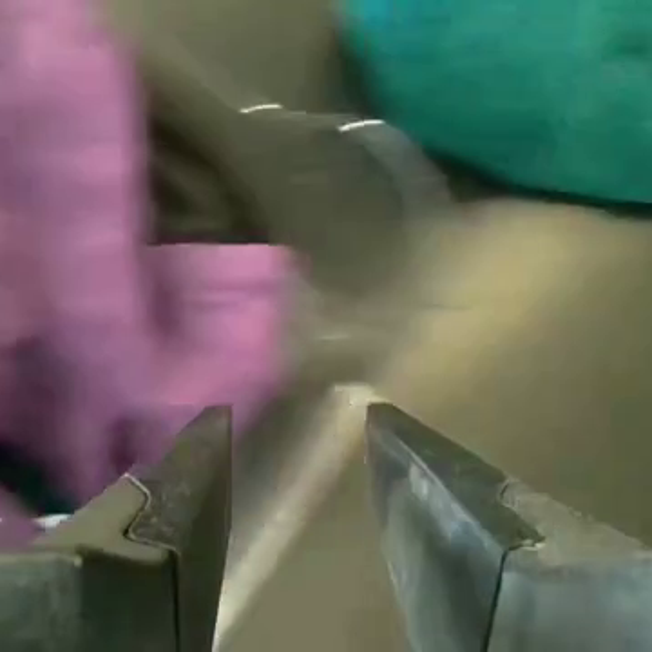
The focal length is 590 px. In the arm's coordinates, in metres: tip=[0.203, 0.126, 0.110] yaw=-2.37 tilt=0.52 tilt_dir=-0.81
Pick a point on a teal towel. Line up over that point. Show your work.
Teal towel: at (607, 100)
Spot straight below the gripper: (279, 433)
Offset right in the image ~ 0.126 m
Offset up in the image ~ 0.125 m
Image right, in the arm's axes = (cos(yaw), sin(yaw)) = (cos(-2.37), sin(-2.37)) = (-0.717, -0.697)
Image up, in the arm's axes = (-sin(yaw), cos(yaw)) = (0.697, -0.717)
Move = offset right * image right + offset up * image up = 0.126 * (-0.717, -0.697) + 0.125 * (0.697, -0.717) = (-0.003, -0.177) m
Target = tip + move = (0.203, 0.126) + (-0.003, -0.177) = (0.200, -0.051) m
Distance to move = sqrt((-0.003)**2 + (-0.177)**2) = 0.177 m
Lined up to begin with (within 0.02 m)? 0.177 >= 0.02, so no
